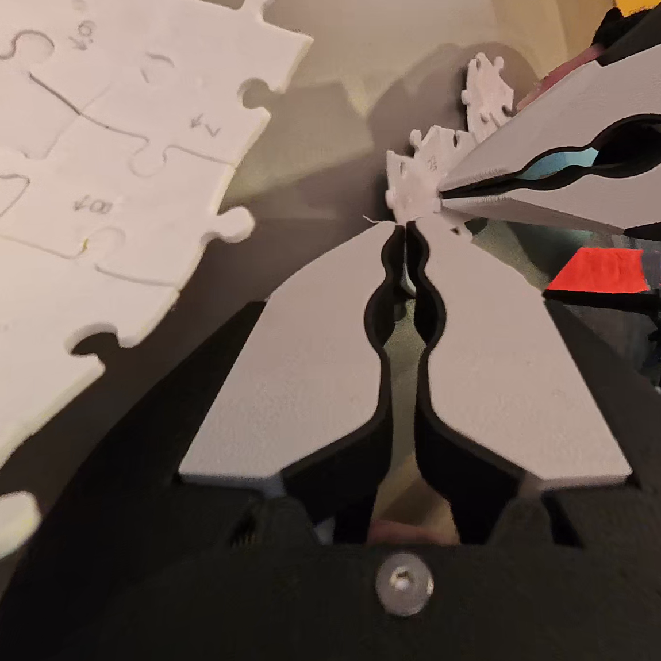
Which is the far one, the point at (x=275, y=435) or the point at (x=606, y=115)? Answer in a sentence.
Of the point at (x=275, y=435) and the point at (x=606, y=115), the camera is farther from the point at (x=606, y=115).

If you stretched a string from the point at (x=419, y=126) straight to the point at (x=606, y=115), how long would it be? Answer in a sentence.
The point at (x=606, y=115) lies at a distance from the point at (x=419, y=126) of about 63 mm.

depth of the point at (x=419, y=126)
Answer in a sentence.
Measured from the camera, the point at (x=419, y=126) is 156 mm away.

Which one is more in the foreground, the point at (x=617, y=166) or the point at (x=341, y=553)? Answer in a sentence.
Of the point at (x=617, y=166) and the point at (x=341, y=553), the one in front from the camera's view is the point at (x=341, y=553).

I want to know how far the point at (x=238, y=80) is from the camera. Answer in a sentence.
In this image, the depth of the point at (x=238, y=80) is roughly 79 mm.

